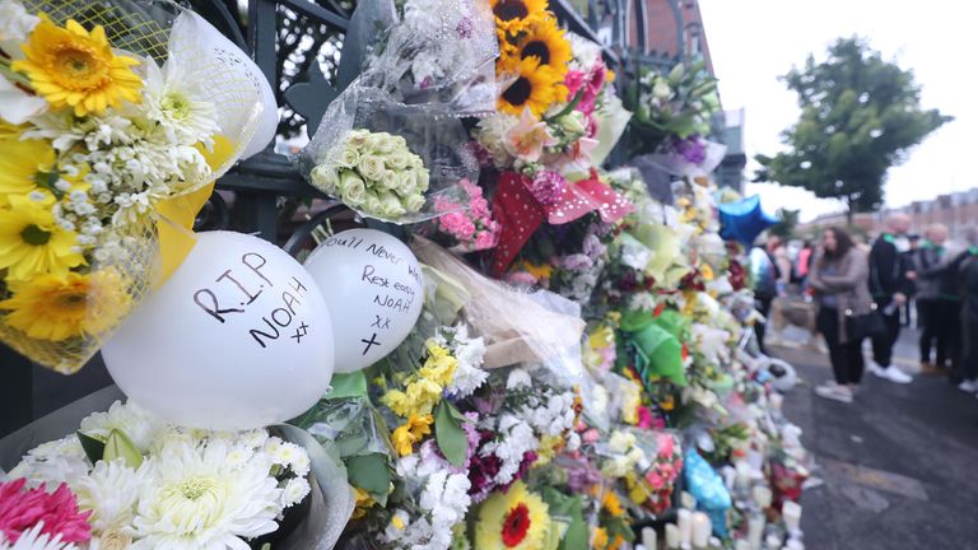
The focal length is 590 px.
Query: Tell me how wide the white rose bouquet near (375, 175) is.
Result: approximately 16.2 cm
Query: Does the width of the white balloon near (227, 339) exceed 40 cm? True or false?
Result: false
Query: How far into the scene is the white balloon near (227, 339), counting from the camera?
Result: approximately 68.5 cm
